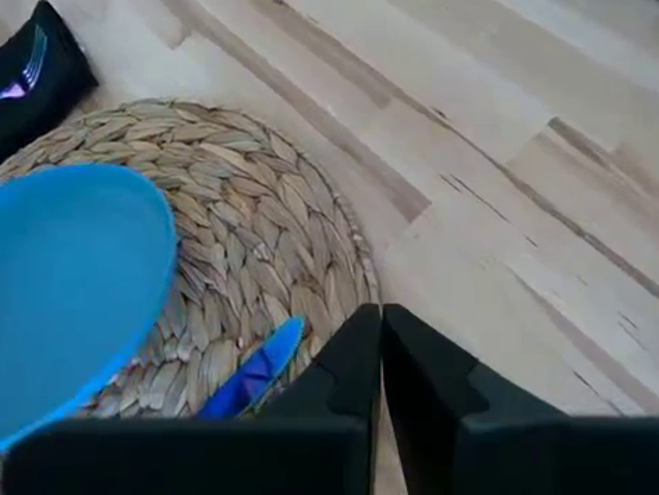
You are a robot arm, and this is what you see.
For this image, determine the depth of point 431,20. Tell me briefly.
About 0.309 m.
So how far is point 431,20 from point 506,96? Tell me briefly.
0.081 m or so.
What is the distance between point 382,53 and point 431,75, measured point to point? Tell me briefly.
The distance is about 0.040 m.
